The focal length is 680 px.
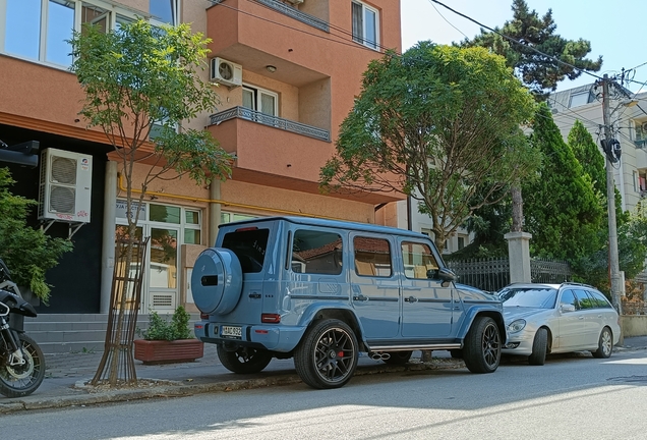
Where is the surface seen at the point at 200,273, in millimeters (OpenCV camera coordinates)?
(-1667, 726, 9312)

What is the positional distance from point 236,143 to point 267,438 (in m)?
11.6

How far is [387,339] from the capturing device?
9758 millimetres

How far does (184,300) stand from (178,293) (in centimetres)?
24

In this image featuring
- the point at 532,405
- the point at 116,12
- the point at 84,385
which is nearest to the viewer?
the point at 532,405

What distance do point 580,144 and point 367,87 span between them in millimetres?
16890

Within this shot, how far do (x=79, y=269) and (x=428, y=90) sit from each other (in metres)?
8.52

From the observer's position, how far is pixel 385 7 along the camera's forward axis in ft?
73.8

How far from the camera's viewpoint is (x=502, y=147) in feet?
47.0

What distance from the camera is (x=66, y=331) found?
1334 cm

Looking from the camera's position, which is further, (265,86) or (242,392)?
(265,86)

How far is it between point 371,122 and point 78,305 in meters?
7.57

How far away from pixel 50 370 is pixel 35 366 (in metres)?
3.02

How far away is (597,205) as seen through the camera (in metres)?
25.3

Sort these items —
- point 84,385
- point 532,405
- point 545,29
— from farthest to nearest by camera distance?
point 545,29 > point 84,385 > point 532,405

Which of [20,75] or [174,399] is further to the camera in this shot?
[20,75]

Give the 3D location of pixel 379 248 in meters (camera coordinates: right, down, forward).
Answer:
(0.83, 0.41, 10.02)

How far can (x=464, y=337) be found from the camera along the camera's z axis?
429 inches

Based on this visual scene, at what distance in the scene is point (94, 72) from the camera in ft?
29.7

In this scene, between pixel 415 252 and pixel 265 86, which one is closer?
pixel 415 252

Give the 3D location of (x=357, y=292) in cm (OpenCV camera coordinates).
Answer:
(47, 101, 949)

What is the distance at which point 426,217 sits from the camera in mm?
28016

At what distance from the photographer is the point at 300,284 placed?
29.3ft
